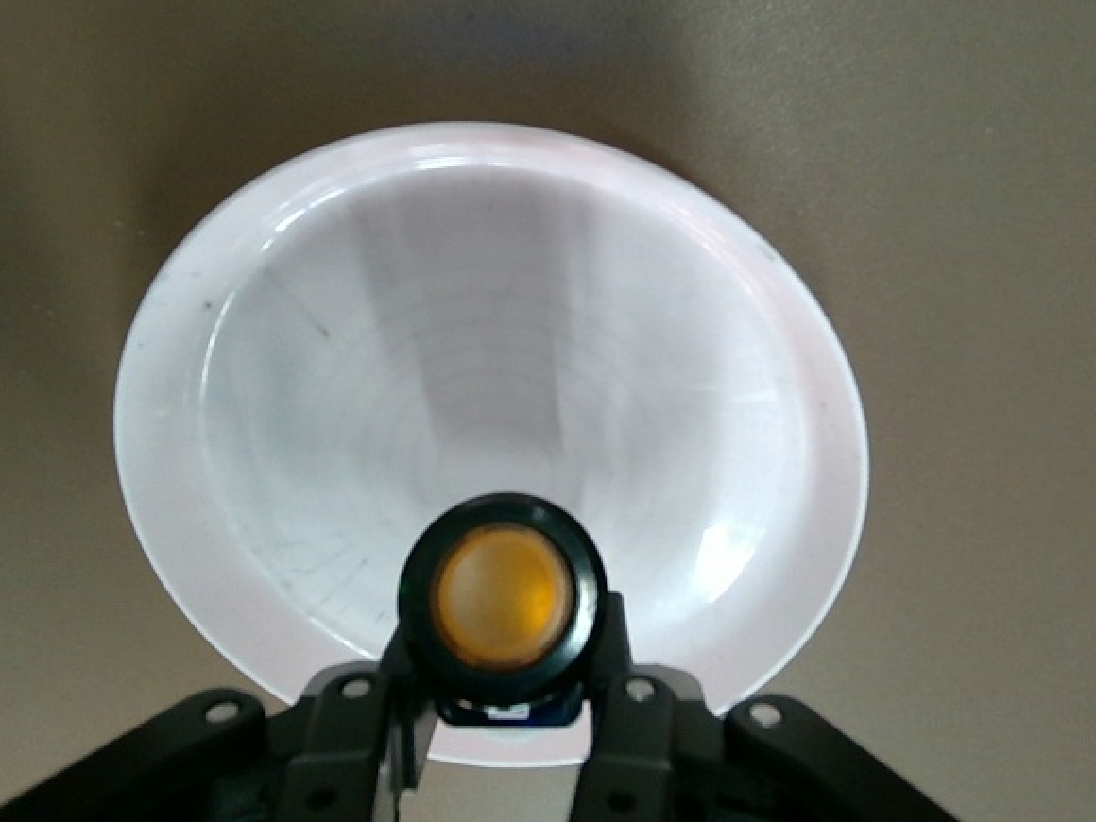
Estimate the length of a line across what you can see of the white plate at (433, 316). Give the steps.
Actual span ≈ 17.6 cm
Edge pixels: (116, 406), (862, 423)
Apparent span = √((862 − 116)² + (423 − 406)²) = 746 px
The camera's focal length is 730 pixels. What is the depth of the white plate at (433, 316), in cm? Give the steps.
Distance from the camera = focal length × actual span / apparent span = 730 × 17.6 / 746 = 17.2 cm
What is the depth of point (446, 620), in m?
0.129
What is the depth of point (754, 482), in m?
0.189
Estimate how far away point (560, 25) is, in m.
0.152
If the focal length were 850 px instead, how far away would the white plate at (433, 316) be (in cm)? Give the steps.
Distance from the camera = focal length × actual span / apparent span = 850 × 17.6 / 746 = 20.1 cm
